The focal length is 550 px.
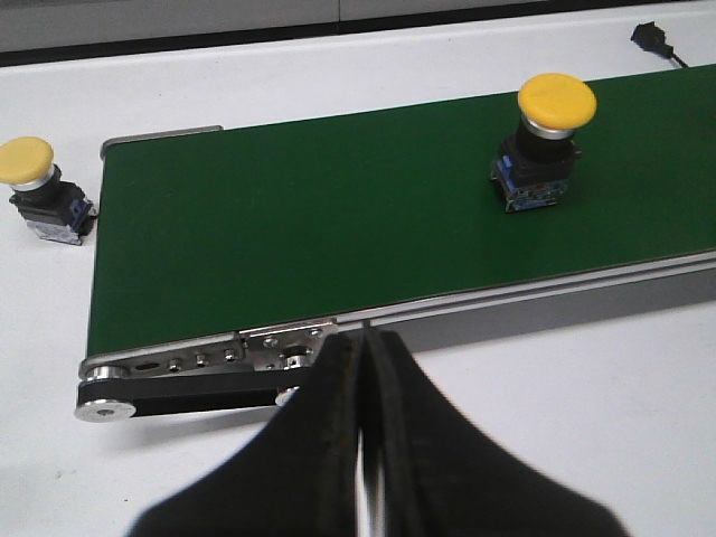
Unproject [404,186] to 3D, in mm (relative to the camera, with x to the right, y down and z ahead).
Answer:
(29, -36, 344)

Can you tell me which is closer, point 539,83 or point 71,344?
point 539,83

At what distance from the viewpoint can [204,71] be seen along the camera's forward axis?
0.508 meters

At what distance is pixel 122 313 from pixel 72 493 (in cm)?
10.8

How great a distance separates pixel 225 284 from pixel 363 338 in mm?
203

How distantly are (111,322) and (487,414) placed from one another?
0.222 metres

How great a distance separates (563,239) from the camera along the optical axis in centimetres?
32.0

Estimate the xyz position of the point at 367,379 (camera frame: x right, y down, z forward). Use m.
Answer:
(0.002, 0.027, 0.107)

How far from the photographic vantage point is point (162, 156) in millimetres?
358

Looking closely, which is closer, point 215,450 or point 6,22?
point 215,450

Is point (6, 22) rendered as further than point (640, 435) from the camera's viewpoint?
Yes

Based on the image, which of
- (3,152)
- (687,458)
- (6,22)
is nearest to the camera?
(687,458)

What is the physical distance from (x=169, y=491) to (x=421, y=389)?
0.274 meters

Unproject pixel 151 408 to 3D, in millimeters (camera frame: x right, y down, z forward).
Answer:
(-107, 85, 286)

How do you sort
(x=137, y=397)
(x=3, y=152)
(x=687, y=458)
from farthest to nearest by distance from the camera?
(x=3, y=152)
(x=687, y=458)
(x=137, y=397)

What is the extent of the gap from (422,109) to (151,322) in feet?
0.734

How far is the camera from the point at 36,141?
1.172 feet

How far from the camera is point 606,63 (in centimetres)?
51.6

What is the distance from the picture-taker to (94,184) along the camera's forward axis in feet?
1.425

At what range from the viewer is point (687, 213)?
331 millimetres

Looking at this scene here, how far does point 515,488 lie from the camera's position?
63 mm

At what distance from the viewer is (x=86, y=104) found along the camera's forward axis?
0.482 m

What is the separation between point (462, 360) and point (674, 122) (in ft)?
0.706
